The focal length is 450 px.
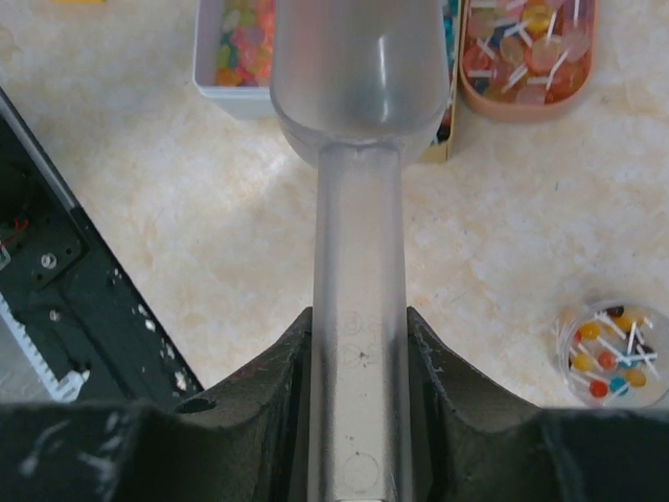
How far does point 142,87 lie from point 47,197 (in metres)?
0.14

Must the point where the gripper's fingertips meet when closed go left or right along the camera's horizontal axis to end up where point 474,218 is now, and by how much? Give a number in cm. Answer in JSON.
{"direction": "right", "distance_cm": 11.2}

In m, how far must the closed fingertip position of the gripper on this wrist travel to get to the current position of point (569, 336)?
0.27

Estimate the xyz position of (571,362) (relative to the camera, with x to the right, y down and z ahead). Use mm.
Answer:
(190, 89, 345)

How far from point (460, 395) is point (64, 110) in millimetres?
537

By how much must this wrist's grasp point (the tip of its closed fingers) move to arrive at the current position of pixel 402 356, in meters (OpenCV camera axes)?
(0.007, 0.004, -0.039)

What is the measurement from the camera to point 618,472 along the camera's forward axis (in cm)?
3.0

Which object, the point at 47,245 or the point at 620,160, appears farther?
the point at 47,245

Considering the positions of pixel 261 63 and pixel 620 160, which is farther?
pixel 261 63

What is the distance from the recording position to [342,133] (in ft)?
0.42

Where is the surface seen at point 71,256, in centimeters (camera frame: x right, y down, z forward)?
(-25.6, 0.6, 46.6)

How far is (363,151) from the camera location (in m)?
0.13

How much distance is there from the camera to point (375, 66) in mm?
127

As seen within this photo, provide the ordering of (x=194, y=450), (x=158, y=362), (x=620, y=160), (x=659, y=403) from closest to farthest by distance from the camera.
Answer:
(x=194, y=450), (x=659, y=403), (x=620, y=160), (x=158, y=362)

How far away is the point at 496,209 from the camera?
14.91 inches

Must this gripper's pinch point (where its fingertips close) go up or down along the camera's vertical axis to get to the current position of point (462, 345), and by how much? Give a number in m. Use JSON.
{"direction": "down", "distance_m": 0.059}

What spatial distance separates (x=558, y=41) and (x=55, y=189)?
1.608 ft

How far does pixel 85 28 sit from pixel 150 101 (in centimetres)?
11.3

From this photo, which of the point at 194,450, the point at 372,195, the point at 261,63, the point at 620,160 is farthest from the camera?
the point at 261,63

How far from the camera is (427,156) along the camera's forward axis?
0.38 m

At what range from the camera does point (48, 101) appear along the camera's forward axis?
496 mm

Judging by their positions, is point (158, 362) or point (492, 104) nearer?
point (492, 104)

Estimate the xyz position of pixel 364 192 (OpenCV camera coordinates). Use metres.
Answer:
(0.009, -0.016, 0.125)

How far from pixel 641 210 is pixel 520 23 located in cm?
18.1

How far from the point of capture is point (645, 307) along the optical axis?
13.52 inches

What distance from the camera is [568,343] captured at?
34.1 centimetres

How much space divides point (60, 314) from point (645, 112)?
1.866ft
